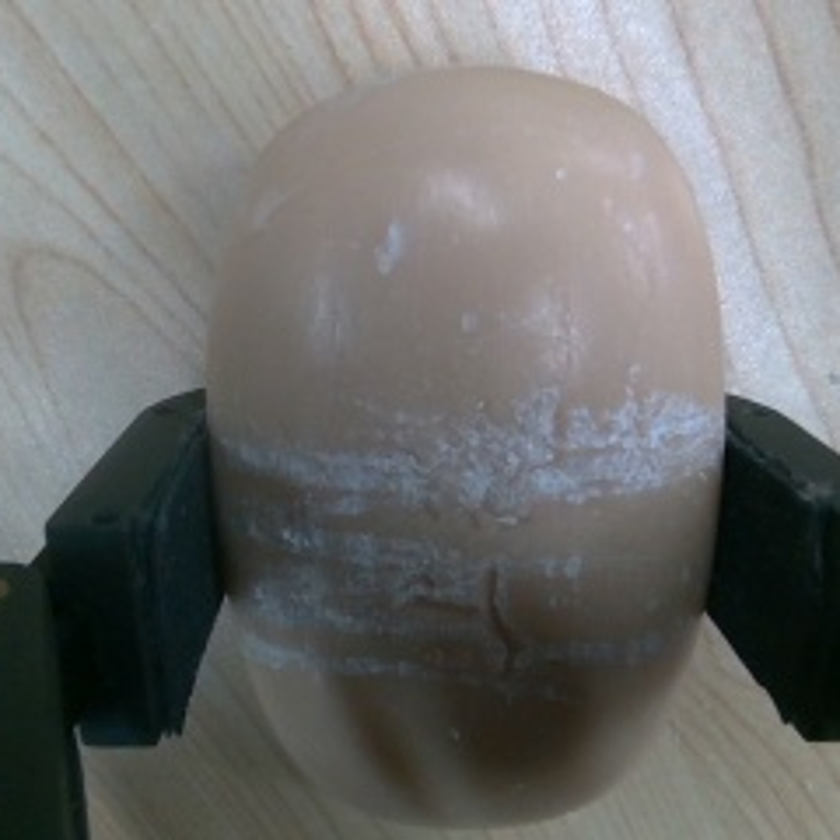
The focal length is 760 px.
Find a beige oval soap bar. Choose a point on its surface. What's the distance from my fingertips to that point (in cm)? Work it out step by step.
Where the fingertips would meet: pixel (471, 463), depth: about 11.2 cm
Beige oval soap bar: pixel (467, 344), depth: about 6.5 cm
Forward = object depth - fingertip depth = 6.5 - 11.2 = -4.7 cm
Right of the fingertips: about -0.4 cm
Down from the fingertips: about -1.3 cm
Distance = sqrt(forward^2 + right^2 + down^2) = sqrt((-4.7)^2 + (-0.4)^2 + (-1.3)^2) = 4.9 cm
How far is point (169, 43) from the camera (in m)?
0.088
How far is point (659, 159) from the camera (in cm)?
7.0
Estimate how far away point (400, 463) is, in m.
0.067
